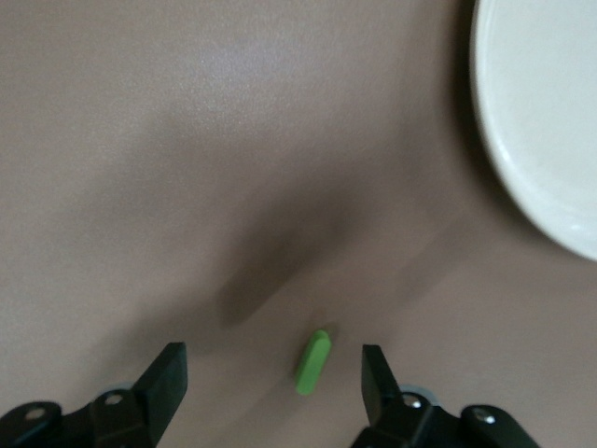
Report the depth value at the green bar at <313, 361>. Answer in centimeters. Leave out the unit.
17.6
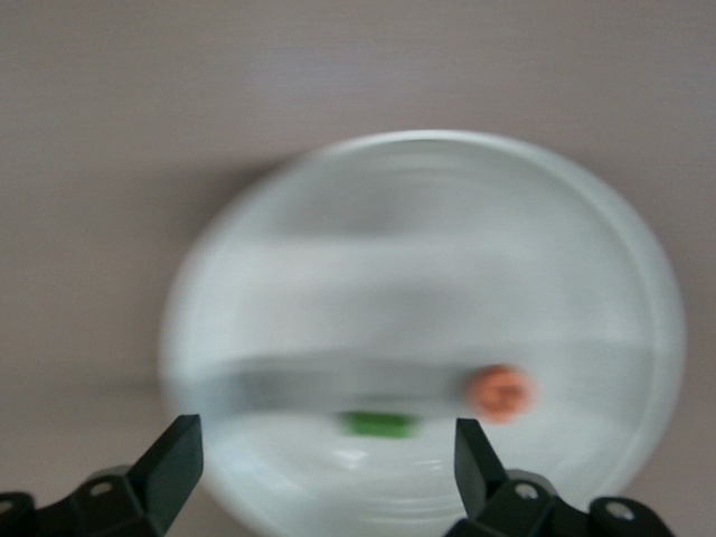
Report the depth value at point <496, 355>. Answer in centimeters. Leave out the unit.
19.1
